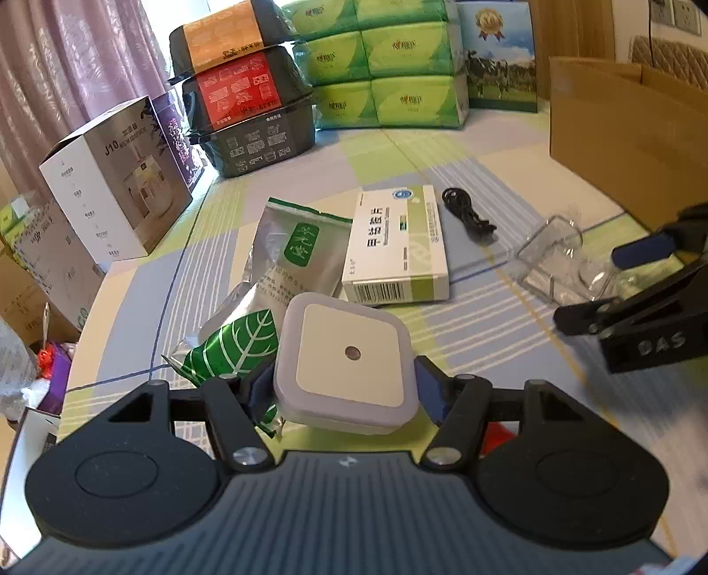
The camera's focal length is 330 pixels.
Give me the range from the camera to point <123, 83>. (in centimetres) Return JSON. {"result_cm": 94.8}
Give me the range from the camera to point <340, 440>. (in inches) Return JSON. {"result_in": 6.6}
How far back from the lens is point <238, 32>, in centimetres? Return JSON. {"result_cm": 33.8}
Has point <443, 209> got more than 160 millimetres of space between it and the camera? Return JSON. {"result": true}
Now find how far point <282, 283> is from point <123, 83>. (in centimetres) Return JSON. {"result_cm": 141.9}
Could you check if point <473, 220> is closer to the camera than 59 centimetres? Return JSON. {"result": true}
